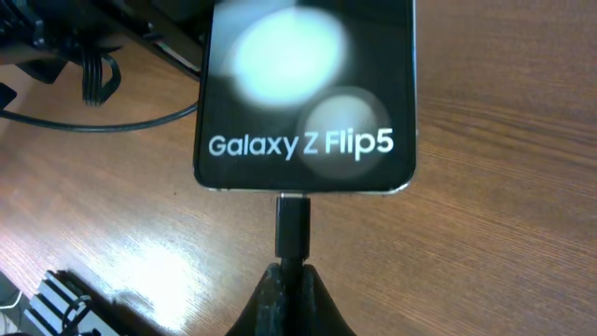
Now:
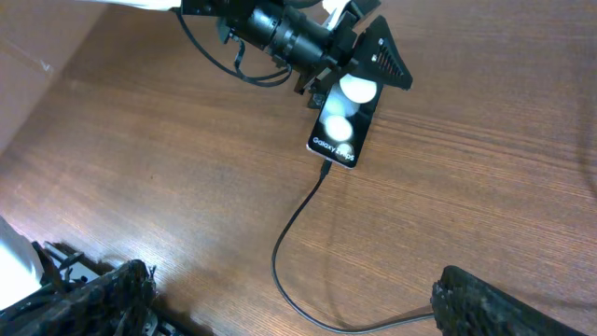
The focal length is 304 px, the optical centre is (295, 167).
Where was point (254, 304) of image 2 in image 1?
out of view
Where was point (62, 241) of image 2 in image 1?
[68, 268]
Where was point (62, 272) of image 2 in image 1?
[69, 316]
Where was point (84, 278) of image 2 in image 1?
[96, 332]
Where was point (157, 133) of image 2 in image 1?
[178, 131]
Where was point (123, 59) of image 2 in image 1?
hidden
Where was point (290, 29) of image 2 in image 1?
moved
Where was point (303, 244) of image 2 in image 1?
[401, 313]
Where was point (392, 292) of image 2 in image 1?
out of view
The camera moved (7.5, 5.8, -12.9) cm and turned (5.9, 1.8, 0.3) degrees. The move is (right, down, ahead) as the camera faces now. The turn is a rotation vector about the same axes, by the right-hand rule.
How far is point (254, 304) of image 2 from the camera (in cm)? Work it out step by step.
In image 1: out of view, so can't triangulate
Estimated depth ≈ 37.0 cm
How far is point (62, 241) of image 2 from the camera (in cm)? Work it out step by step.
In image 1: (68, 268)
Lens distortion: small
With the camera's turn undone = (68, 268) rotated by (-5.9, -1.8, -0.3) degrees = (43, 309)
Shift in y = 309 − 241 = 68 px
Pixels from centre = 309 − 167 = 142 px
Depth = (focal length × move down − pixels from centre × move ahead) ÷ shift = (304 × 5.8 − 142 × (-12.9)) ÷ 68 = (1763.2 − (-1831.8)) ÷ 68 = 3595 ÷ 68 = 52.9 cm
